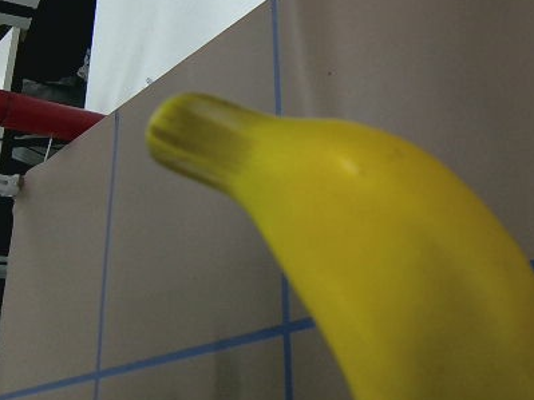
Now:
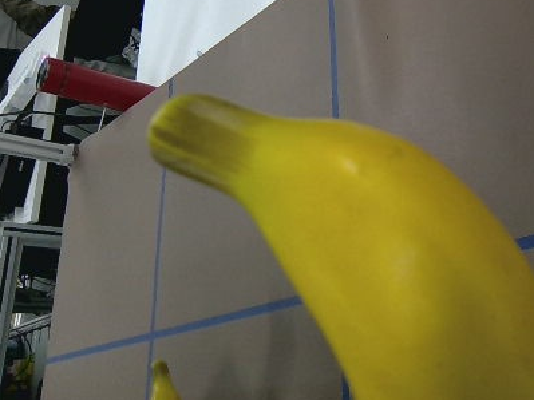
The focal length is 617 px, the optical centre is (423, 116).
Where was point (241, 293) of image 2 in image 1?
[187, 333]
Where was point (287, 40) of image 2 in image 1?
[232, 74]
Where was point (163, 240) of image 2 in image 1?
[109, 276]
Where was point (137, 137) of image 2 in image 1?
[84, 167]
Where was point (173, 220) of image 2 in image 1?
[119, 256]
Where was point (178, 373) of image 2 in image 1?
out of view
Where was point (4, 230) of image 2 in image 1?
out of view
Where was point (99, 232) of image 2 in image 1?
[44, 267]
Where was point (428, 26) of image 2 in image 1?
[370, 63]
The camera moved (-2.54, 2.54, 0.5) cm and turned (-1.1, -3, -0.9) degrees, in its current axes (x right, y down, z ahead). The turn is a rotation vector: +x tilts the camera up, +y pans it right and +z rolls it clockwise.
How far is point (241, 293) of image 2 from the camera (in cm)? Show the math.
In image 1: (187, 333)
Lens distortion: small
Corrected for the turn = (187, 333) rotated by (1.1, 3, 0.9) degrees = (222, 313)
Shift in y = 313 - 293 = 20 px
Pixels from centre = 313 - 116 = 197 px
Depth = (focal length * move down - pixels from centre * move ahead) / shift = (617 * 2.54 - 197 * 0.5) / 20 = (1567.18 - 98.5) / 20 = 1468.68 / 20 = 73.4 cm
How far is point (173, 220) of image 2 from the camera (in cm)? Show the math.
In image 1: (119, 256)
Lens distortion: small
Corrected for the turn = (119, 256) rotated by (1.1, 3, 0.9) degrees = (157, 236)
Shift in x = 157 - 173 = -16 px
Pixels from centre = 157 - 423 = -266 px
Depth = (focal length * move right - pixels from centre * move ahead) / shift = (617 * (-2.54) - (-266) * 0.5) / (-16) = (-1567.18 - (-133)) / (-16) = -1434.18 / (-16) = 89.6 cm
